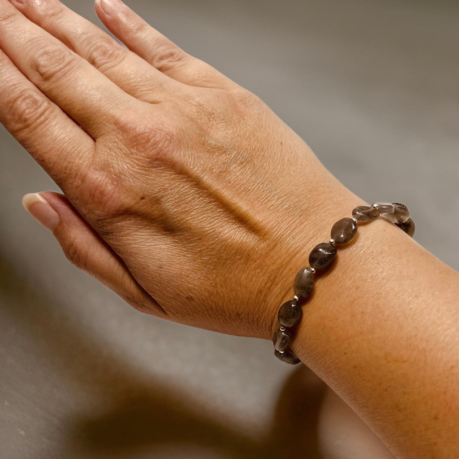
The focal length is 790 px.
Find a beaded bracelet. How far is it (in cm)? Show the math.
Position in the image: (325, 260)
Opposite edges: (272, 341), (384, 202)
Size in pixels = sqrt((384 - 272)^2 + (341 - 202)^2) = 179 px
Physical size: about 6.0 cm
Distance from the camera = focal length * physical size / size in pixels = 790 * 6.0 / 179 = 26.5 cm
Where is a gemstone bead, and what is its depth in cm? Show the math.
Position in the image: (303, 283)
Opposite edges: (301, 297), (306, 266)
Size in pixels = sqrt((306 - 301)^2 + (297 - 266)^2) = 31 px
Physical size: about 1.0 cm
Distance from the camera = focal length * physical size / size in pixels = 790 * 1.0 / 31 = 25.5 cm
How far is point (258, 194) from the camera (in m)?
0.287
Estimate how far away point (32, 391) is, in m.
0.306
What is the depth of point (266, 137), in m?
0.300
